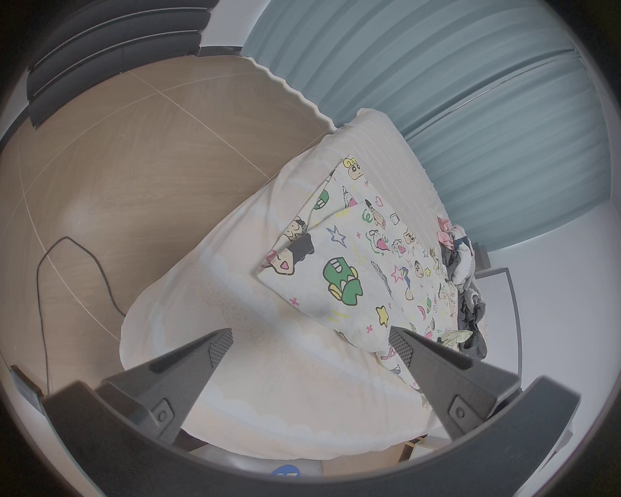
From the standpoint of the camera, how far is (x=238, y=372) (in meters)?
0.098

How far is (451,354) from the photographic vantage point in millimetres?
45

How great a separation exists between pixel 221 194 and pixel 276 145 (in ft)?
1.478

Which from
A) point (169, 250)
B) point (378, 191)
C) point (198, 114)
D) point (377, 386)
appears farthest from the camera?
point (198, 114)

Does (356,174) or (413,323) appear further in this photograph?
(356,174)

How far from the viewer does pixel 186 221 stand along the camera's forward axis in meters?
0.461

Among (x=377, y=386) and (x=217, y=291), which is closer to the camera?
(x=217, y=291)

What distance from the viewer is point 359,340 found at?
0.147m

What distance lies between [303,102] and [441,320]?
67.43 inches

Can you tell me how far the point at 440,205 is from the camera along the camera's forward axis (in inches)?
37.28

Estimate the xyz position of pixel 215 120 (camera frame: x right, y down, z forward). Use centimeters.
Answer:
(-45.4, -61.7, 61.9)

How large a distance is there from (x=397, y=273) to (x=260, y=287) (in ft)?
0.680

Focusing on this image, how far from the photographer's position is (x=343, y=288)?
0.153 meters

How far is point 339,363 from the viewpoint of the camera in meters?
0.138

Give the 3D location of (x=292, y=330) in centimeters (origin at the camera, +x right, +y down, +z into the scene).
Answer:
(-1.4, 6.6, 12.8)

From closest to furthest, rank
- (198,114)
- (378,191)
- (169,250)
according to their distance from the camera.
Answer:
(378,191)
(169,250)
(198,114)

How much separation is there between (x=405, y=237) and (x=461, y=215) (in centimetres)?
171.0

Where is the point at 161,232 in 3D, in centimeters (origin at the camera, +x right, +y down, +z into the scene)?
(-45.0, -4.9, 40.8)

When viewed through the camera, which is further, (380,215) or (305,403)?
(380,215)

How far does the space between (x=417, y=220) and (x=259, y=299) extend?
516 mm

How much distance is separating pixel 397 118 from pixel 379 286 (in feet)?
4.897

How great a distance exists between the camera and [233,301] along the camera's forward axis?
122mm

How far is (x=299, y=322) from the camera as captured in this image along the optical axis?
0.434 ft
